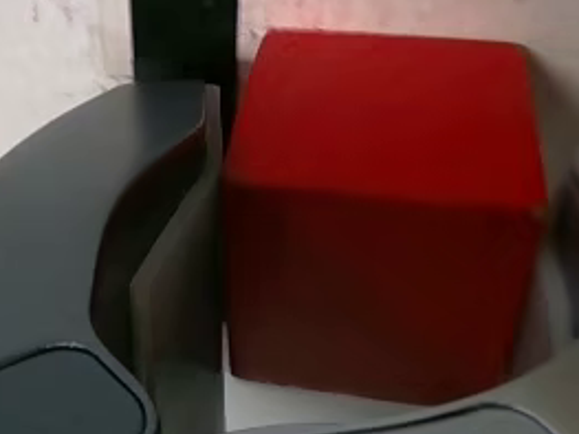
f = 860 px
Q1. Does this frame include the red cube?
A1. Yep

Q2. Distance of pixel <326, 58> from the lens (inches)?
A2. 5.2 in

